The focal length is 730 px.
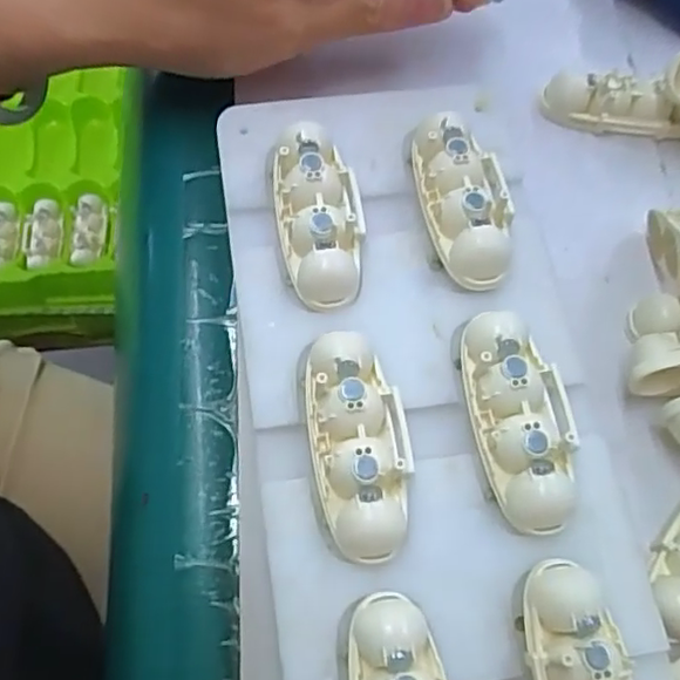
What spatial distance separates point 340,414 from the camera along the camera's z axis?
195 millimetres

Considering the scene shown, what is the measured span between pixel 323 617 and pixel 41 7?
0.669ft

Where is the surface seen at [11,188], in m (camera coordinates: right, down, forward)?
(-0.233, -0.107, 0.519)

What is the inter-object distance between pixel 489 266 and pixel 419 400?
0.147 feet

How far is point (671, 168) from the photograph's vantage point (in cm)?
27.3

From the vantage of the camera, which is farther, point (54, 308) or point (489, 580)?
point (54, 308)

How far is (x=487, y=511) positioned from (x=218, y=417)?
0.09 metres

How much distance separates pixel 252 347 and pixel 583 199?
135 millimetres

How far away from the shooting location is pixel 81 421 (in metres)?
0.36

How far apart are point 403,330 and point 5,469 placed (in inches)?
8.57

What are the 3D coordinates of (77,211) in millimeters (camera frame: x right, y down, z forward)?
(-186, -91, 522)

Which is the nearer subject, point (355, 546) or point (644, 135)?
point (355, 546)

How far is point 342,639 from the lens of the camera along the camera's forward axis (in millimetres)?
185

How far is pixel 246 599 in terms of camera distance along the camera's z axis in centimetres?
20.1

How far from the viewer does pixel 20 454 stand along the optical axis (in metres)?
0.34

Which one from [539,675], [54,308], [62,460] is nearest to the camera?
[539,675]

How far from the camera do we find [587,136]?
27.3 cm

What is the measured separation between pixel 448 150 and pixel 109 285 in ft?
1.10

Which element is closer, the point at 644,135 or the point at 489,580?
the point at 489,580

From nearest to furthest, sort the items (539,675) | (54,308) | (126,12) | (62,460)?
(539,675)
(126,12)
(62,460)
(54,308)

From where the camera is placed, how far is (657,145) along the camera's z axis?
10.77 inches

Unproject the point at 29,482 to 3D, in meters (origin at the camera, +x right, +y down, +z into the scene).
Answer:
(-0.142, 0.065, 0.336)

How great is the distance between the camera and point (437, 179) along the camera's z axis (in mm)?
228
